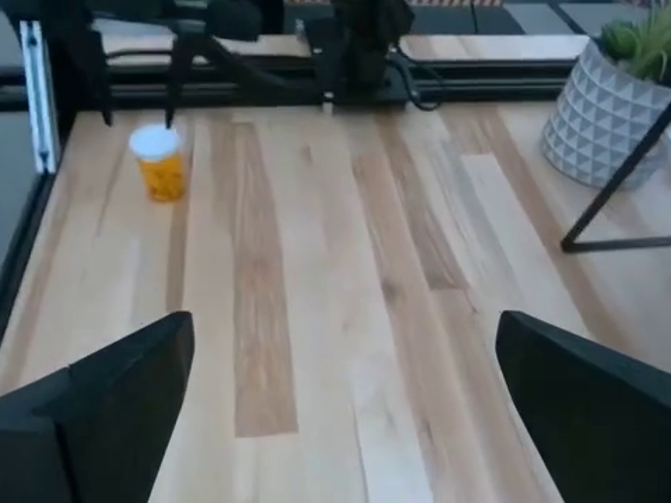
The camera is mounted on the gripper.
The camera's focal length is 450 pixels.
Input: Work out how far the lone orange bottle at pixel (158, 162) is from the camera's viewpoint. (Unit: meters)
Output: 0.421 meters
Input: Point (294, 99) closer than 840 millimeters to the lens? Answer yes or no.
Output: yes
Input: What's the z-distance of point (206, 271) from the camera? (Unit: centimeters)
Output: 41.0 centimeters
